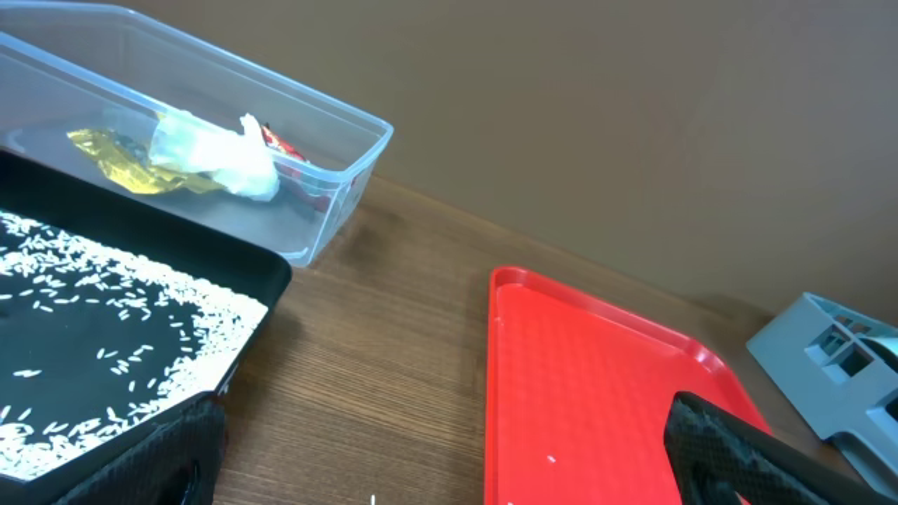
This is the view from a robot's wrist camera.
Q: lateral offset of the red tray located at x=591, y=366 from the end effector's fingertips.
[a] right 0.136 meters [b] left 0.136 meters
Answer: [a] right 0.136 meters
Compute the distance along the gripper's forward axis from the finger tips to the black tray located at x=45, y=195.
[a] 0.435 meters [b] 0.222 meters
Answer: [b] 0.222 meters
What lateral offset separates the black tray located at x=45, y=195 from the gripper's fingertips?
[a] right 0.275 meters [b] left 0.275 meters
Answer: [b] left 0.275 meters
After a 0.42 meters push forward along its pointing axis, is the end effector still shy of the red tray located at x=591, y=366?
[a] Yes [b] No
Answer: [b] No
